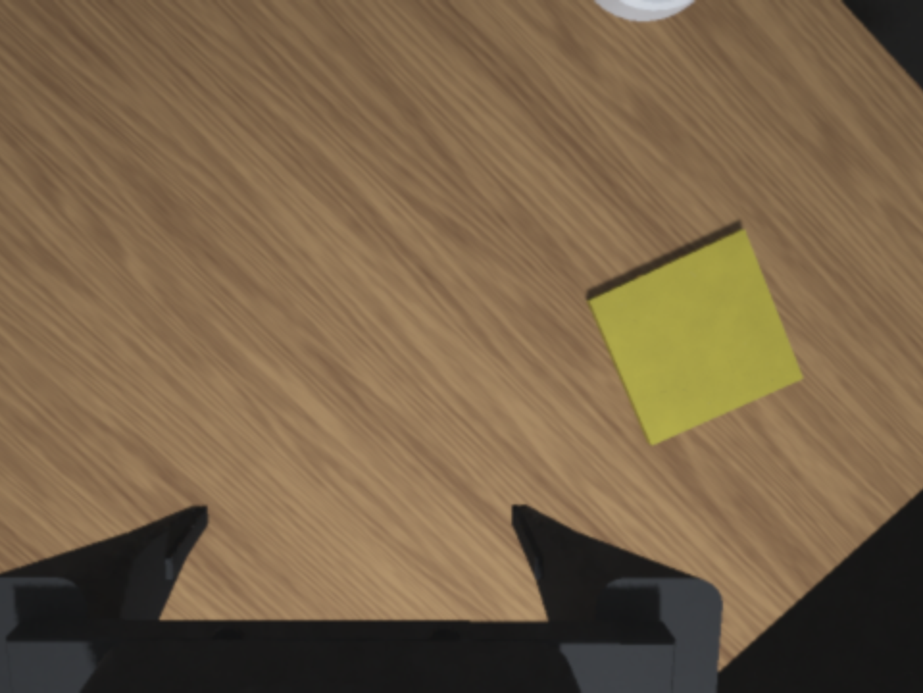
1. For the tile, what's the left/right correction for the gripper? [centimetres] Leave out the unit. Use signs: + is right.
20.1
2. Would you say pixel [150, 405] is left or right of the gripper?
left
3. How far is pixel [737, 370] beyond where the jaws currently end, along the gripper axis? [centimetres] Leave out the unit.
24.7
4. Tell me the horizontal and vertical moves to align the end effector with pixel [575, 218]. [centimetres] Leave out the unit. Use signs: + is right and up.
[12.5, 8.7]
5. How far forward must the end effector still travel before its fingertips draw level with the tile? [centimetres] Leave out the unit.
24.7
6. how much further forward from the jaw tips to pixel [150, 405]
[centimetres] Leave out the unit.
24.8
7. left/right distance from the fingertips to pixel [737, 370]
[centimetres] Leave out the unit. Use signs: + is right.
23.0
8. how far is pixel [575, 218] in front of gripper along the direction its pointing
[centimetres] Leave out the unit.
25.5
